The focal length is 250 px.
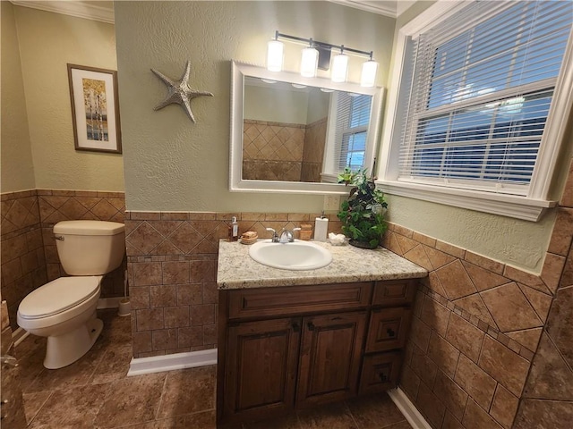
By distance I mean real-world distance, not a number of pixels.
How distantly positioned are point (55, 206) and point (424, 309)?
270 cm

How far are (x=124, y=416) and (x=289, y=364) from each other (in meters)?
0.95

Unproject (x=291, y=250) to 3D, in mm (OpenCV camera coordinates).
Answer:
(31, 229, 1553)

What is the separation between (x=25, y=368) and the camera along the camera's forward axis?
5.13 ft

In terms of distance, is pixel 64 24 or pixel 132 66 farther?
pixel 64 24

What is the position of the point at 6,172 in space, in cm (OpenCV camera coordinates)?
(-187, -28, 164)

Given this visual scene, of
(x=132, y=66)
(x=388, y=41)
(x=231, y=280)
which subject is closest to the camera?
(x=231, y=280)

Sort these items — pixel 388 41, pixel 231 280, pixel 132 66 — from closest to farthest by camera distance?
pixel 231 280 → pixel 132 66 → pixel 388 41

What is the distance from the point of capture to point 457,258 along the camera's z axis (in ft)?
3.81

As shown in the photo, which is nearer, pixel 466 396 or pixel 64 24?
pixel 466 396

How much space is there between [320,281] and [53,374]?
1803 mm

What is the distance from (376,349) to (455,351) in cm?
37

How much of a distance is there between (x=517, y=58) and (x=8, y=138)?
2.87 m

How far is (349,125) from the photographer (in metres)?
1.71

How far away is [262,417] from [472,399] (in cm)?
97

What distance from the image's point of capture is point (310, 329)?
1.20 metres

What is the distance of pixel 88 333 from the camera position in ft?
5.74

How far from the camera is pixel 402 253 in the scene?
4.91 ft

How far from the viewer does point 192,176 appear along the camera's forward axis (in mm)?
1477

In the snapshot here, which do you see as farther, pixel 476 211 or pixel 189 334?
pixel 189 334

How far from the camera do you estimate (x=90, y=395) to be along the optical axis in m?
1.42

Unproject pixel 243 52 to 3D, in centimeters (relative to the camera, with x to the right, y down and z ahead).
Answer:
(-25, -94, 142)

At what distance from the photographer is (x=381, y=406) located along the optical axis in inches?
57.7
